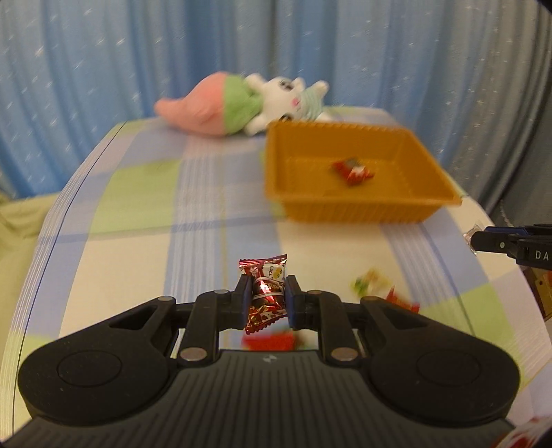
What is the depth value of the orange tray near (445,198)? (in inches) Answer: ~11.4 inches
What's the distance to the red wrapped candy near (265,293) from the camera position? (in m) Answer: ~0.145 meters
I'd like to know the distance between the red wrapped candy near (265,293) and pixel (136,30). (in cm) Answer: ~74.8 centimeters
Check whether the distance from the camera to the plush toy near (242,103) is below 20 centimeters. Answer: nope
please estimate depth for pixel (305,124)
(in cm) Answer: ~43.0 centimeters
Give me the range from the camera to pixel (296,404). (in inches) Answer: ~1.7 inches
